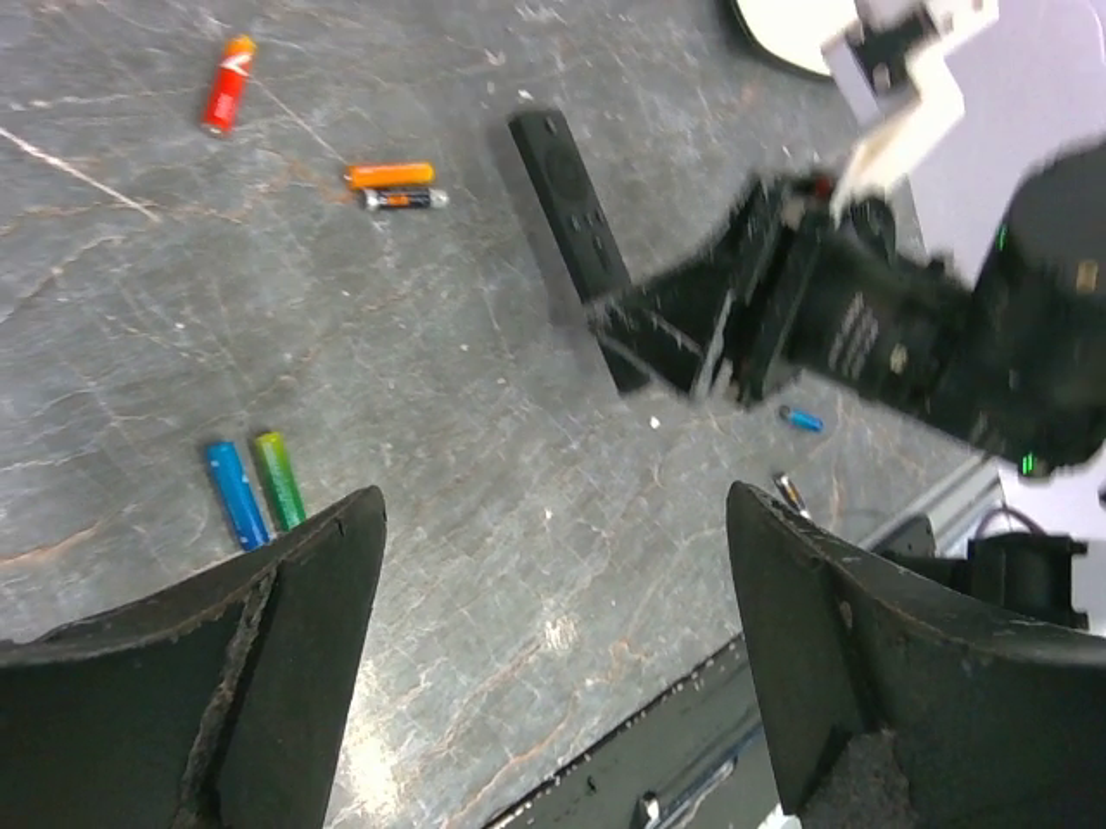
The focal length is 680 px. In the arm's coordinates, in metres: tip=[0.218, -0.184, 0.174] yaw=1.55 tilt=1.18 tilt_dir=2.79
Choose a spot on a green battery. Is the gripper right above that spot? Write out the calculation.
Green battery: pixel (279, 479)
Going straight down, the gripper lands at: (306, 527)
Gap right in the picture ~ -0.015 m
Gap up in the picture ~ 0.019 m
Picture right, in the arm's axes = (cos(yaw), sin(yaw)) = (cos(1.55), sin(1.55)) = (0.021, 1.000)
Picture up, in the arm's axes = (-sin(yaw), cos(yaw)) = (-1.000, 0.021)
Move = gap right * picture right + gap up * picture up = -0.015 * (0.021, 1.000) + 0.019 * (-1.000, 0.021) = (-0.019, -0.015) m
Goal = tip + move = (0.218, -0.184) + (-0.019, -0.015) = (0.199, -0.199) m
Distance to move = sqrt((-0.019)**2 + (-0.015)**2) = 0.024 m
Lined up (within 0.02 m)? 0.024 >= 0.02, so no
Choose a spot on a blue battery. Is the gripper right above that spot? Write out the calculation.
Blue battery: pixel (225, 465)
Going straight down, the gripper lands at: (306, 527)
Gap right in the picture ~ -0.034 m
Gap up in the picture ~ 0.022 m
Picture right, in the arm's axes = (cos(yaw), sin(yaw)) = (cos(1.55), sin(1.55)) = (0.021, 1.000)
Picture up, in the arm's axes = (-sin(yaw), cos(yaw)) = (-1.000, 0.021)
Move = gap right * picture right + gap up * picture up = -0.034 * (0.021, 1.000) + 0.022 * (-1.000, 0.021) = (-0.023, -0.034) m
Goal = tip + move = (0.218, -0.184) + (-0.023, -0.034) = (0.195, -0.218) m
Distance to move = sqrt((-0.023)**2 + (-0.034)**2) = 0.041 m
Lined up (within 0.02 m)? 0.041 >= 0.02, so no
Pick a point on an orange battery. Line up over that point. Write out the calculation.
Orange battery: pixel (235, 64)
Going straight down, the gripper lands at: (306, 527)
Gap right in the picture ~ -0.046 m
Gap up in the picture ~ 0.184 m
Picture right, in the arm's axes = (cos(yaw), sin(yaw)) = (cos(1.55), sin(1.55)) = (0.021, 1.000)
Picture up, in the arm's axes = (-sin(yaw), cos(yaw)) = (-1.000, 0.021)
Move = gap right * picture right + gap up * picture up = -0.046 * (0.021, 1.000) + 0.184 * (-1.000, 0.021) = (-0.185, -0.042) m
Goal = tip + move = (0.218, -0.184) + (-0.185, -0.042) = (0.033, -0.226) m
Distance to move = sqrt((-0.185)**2 + (-0.042)**2) = 0.190 m
Lined up already (within 0.02 m)? 0.190 >= 0.02, so no
